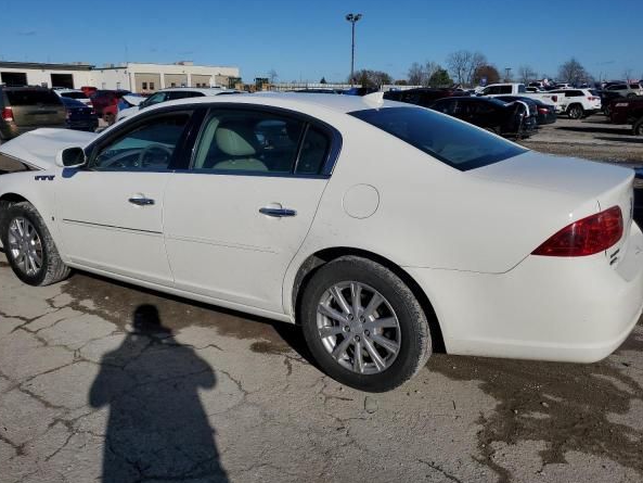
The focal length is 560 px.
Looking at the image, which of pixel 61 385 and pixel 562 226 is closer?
pixel 562 226

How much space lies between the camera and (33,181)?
4478 millimetres

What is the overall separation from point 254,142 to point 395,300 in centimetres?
139

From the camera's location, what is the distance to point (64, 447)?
2.67 metres

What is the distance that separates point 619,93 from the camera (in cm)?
3596

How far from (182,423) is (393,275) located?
4.32 feet

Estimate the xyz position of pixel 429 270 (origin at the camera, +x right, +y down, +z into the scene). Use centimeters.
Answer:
(53, 14, 276)

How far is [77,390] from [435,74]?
259 ft

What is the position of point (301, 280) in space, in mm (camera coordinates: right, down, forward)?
(-113, 224, 3224)

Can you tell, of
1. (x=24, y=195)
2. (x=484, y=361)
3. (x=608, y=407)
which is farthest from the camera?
(x=24, y=195)

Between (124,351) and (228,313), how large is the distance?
2.77 feet

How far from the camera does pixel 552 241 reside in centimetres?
251

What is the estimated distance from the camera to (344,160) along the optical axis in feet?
9.97

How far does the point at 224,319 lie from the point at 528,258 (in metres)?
2.33

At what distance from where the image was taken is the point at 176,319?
4118 mm

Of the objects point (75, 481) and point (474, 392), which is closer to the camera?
point (75, 481)

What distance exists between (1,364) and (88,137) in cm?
364

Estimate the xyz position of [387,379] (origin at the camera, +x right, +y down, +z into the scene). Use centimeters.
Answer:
(35, 74, 301)

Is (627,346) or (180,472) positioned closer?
(180,472)

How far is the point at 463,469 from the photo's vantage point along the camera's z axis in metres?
2.52

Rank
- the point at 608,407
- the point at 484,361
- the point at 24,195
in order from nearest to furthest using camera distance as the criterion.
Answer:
the point at 608,407 < the point at 484,361 < the point at 24,195

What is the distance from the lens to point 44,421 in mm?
2875

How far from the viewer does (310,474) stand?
8.21ft
